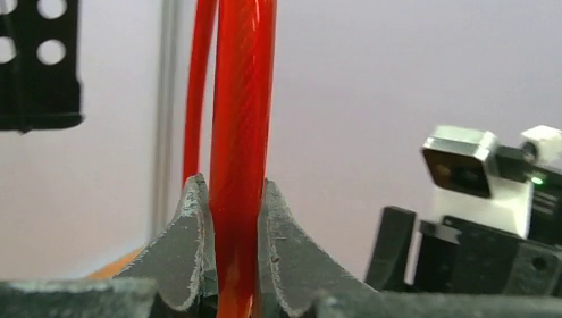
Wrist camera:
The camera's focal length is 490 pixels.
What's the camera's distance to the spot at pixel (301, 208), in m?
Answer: Around 0.967 m
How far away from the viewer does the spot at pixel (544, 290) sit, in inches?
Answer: Around 10.8 in
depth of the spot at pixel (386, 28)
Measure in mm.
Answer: Around 819 mm
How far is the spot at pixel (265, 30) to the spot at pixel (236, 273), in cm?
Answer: Around 5.4 cm
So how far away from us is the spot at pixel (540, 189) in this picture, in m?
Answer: Around 0.347 m
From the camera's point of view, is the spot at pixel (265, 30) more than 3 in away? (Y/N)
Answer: Y
